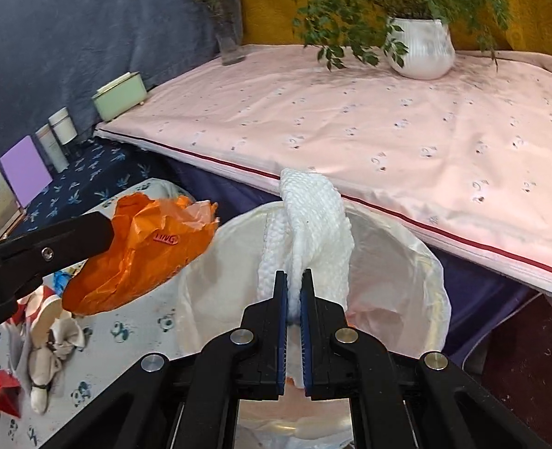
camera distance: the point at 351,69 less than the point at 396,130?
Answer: no
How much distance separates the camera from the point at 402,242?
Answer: Estimated at 25.0 centimeters.
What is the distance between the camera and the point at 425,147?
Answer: Looks like 32.0 centimeters.
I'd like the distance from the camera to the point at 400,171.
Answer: I'd estimate 29.4 centimeters.
